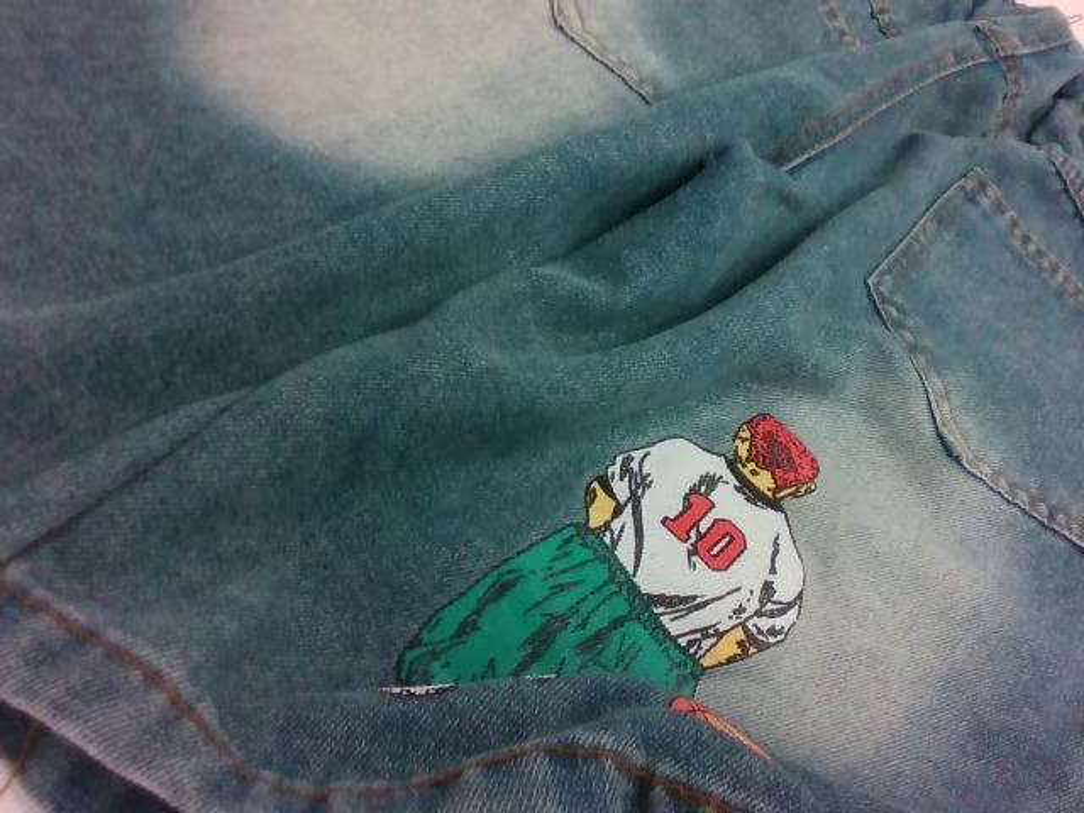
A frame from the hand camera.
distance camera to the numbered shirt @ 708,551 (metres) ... 0.25
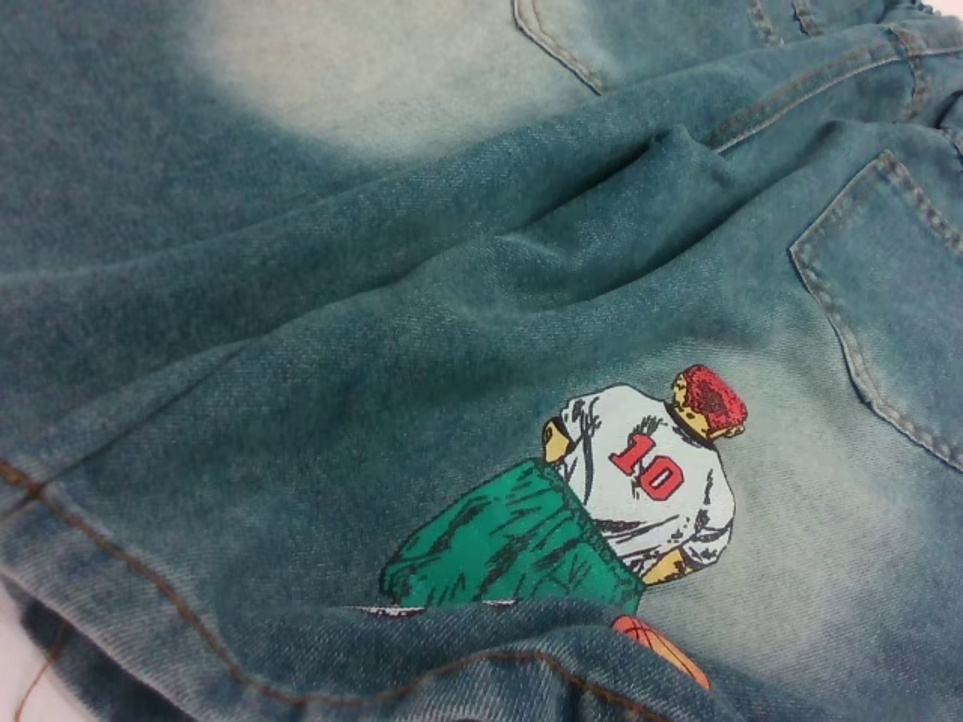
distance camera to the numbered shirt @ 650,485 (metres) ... 0.26
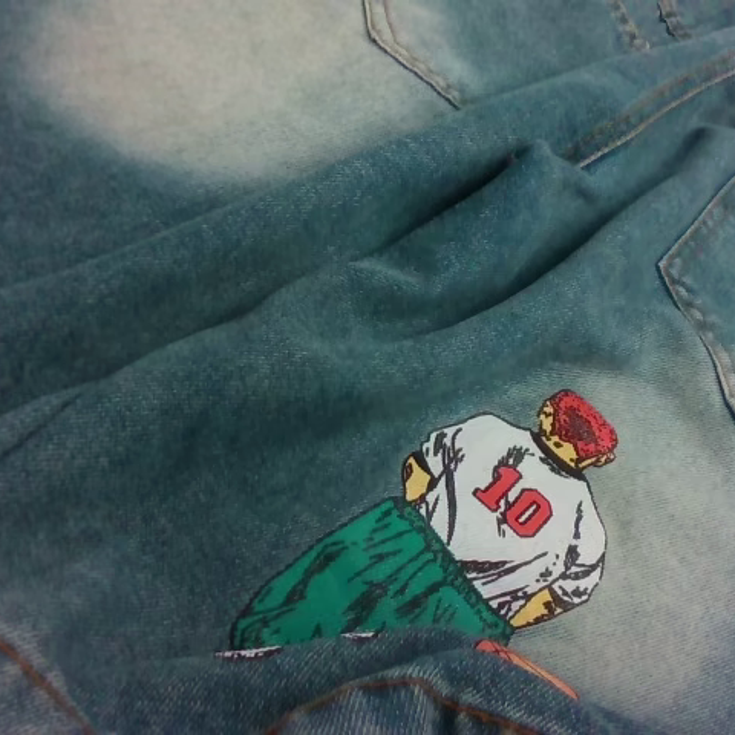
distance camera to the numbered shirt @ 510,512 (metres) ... 0.25
